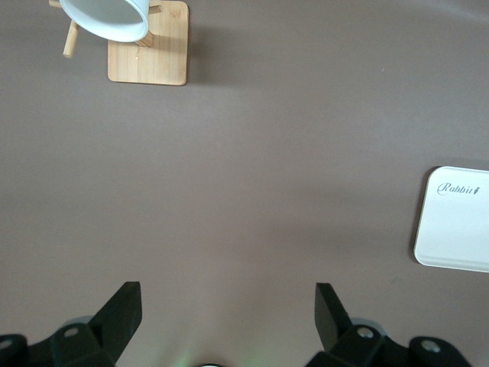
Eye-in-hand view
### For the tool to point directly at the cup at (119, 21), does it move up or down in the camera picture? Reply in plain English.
Move up in the image.

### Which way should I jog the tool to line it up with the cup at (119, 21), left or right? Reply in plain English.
Left for the cup at (119, 21).

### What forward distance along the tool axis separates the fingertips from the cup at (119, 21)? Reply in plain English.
It's 0.242 m.

